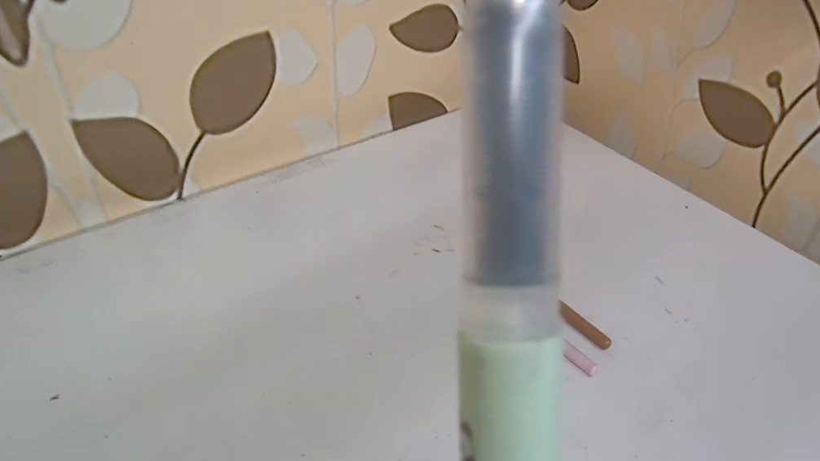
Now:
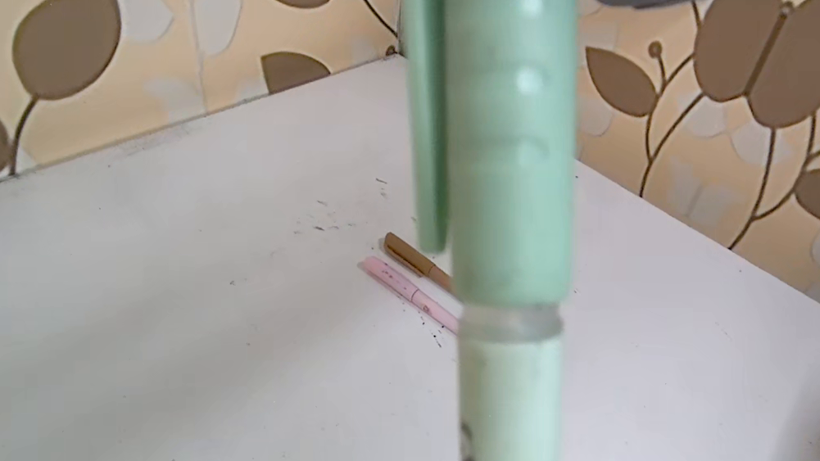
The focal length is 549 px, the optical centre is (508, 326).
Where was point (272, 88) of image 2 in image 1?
[396, 124]
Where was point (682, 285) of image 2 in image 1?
[803, 319]
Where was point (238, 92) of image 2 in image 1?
[367, 128]
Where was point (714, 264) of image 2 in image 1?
out of view
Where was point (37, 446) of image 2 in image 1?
[189, 433]
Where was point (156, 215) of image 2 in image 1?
[294, 235]
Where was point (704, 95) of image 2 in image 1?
out of view
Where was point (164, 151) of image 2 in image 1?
[302, 179]
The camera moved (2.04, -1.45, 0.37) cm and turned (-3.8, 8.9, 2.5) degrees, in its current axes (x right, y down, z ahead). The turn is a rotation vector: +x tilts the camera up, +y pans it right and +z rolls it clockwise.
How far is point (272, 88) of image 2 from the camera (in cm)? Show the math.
Same point in image 1: (396, 124)
Lens distortion: small, but non-square pixels can throw off triangulation
Depth by eye ≈ 68.8 cm
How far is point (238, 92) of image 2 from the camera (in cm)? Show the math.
Same point in image 1: (367, 128)
Lens distortion: small, but non-square pixels can throw off triangulation
Depth by eye ≈ 65.6 cm
